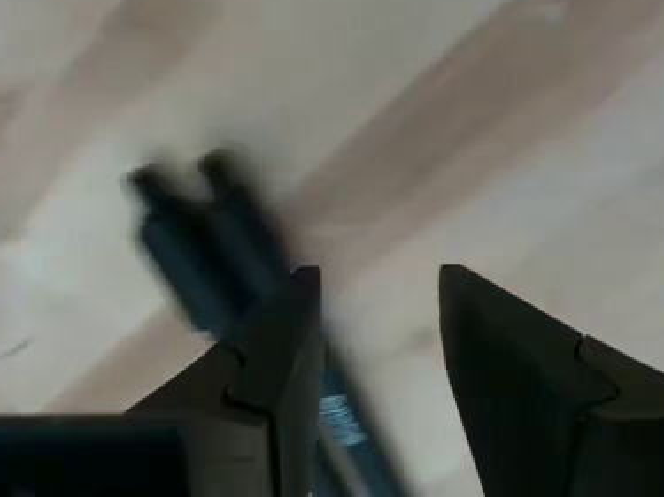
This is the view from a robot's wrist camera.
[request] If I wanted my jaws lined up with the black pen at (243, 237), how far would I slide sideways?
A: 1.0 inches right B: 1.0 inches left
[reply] B
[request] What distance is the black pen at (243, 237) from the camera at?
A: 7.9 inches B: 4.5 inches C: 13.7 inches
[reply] B
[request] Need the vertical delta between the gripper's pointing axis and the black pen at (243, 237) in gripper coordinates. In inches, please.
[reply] 0.2 inches up
